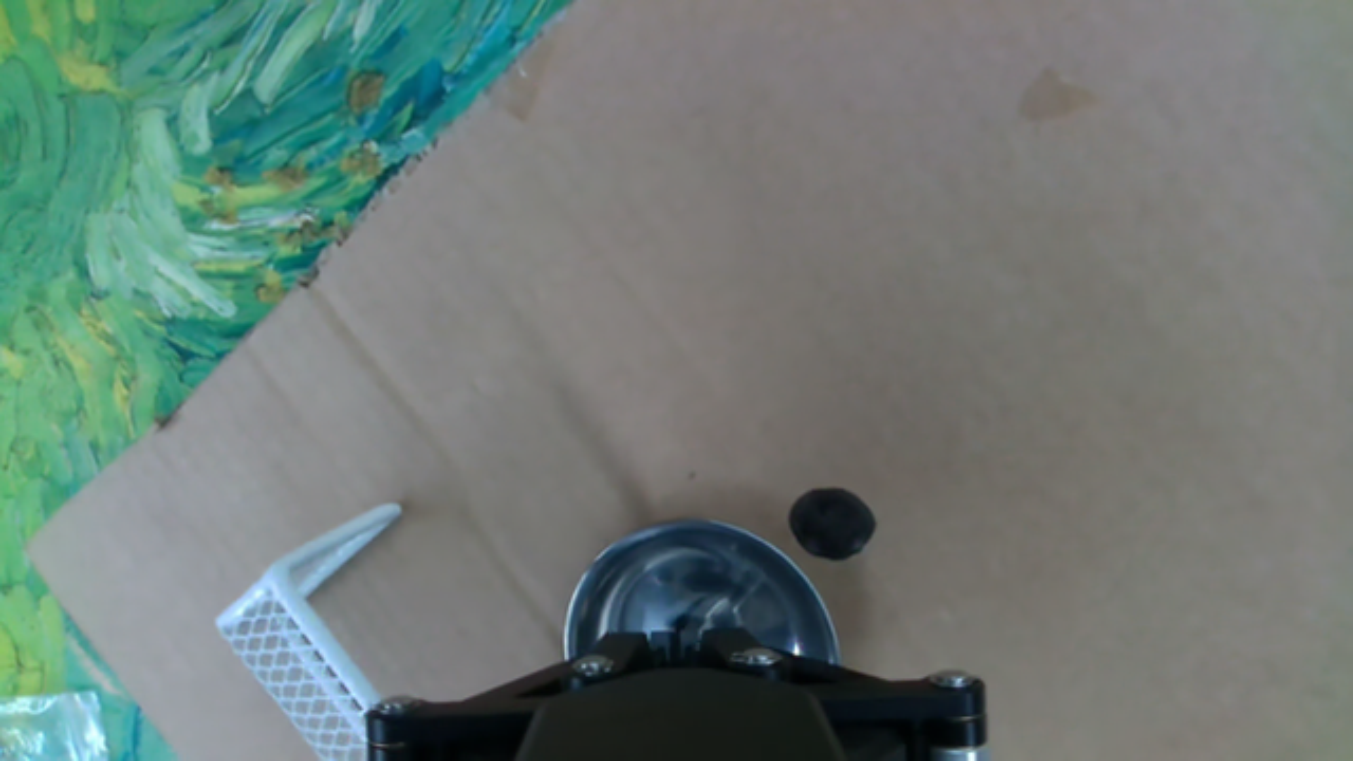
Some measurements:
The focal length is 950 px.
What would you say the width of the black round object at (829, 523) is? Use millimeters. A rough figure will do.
Approx. 22 mm
